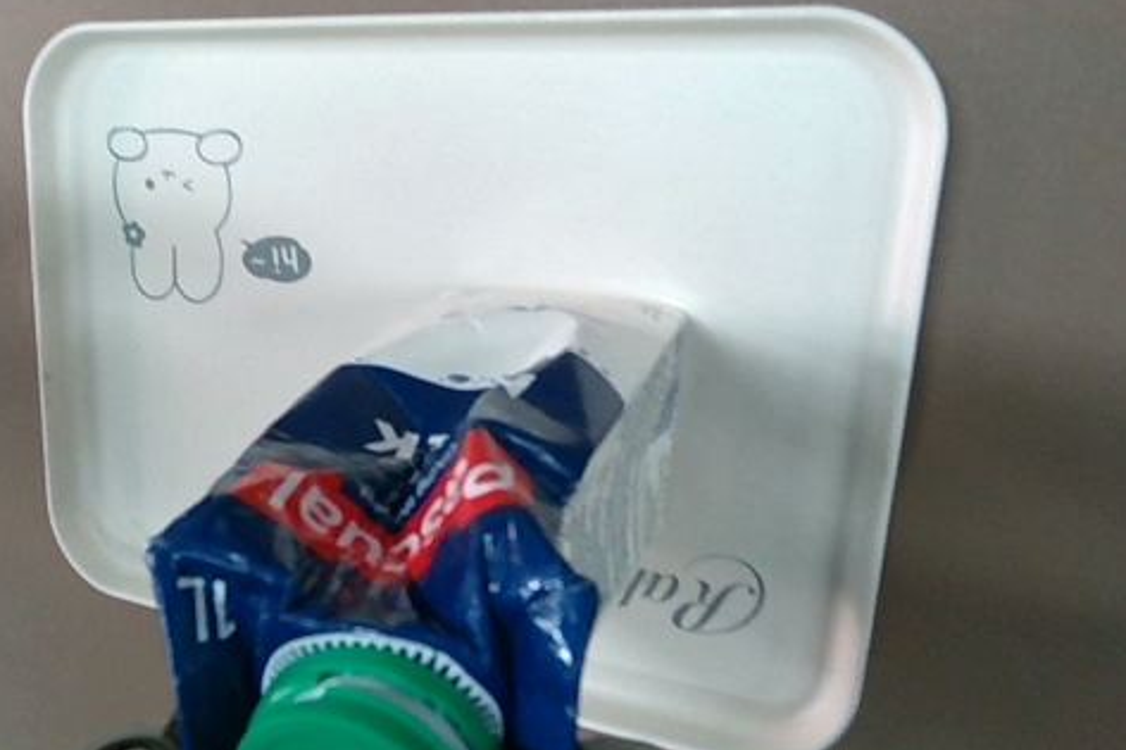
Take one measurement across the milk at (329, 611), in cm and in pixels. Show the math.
Real span ≈ 4.8 cm
Edge pixels: (160, 611), (598, 611)
Span in pixels = 598 - 160 = 438 px
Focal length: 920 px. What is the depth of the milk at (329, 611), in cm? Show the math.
Distance from the camera = focal length * real span / span in pixels = 920 * 4.8 / 438 = 10.1 cm
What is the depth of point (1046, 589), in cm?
24.7
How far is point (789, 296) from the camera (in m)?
0.257
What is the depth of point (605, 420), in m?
0.138
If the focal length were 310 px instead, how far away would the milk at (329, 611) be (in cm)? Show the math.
Distance from the camera = focal length * real span / span in pixels = 310 * 4.8 / 438 = 3.4 cm
